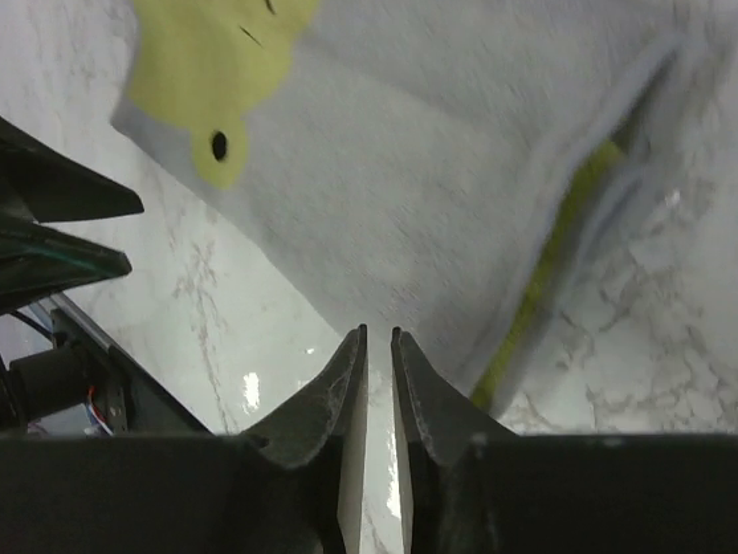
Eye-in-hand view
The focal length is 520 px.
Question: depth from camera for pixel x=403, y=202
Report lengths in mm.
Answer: Approx. 163 mm.

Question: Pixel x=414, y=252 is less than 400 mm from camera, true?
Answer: Yes.

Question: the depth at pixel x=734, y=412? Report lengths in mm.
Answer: Approx. 132 mm.

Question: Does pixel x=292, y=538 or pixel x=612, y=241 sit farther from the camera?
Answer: Pixel x=612, y=241.

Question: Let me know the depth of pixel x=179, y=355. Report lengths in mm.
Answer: Approx. 385 mm.

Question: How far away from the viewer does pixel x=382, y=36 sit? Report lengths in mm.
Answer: Approx. 155 mm.

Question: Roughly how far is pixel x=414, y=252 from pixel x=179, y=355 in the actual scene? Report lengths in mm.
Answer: Approx. 277 mm.

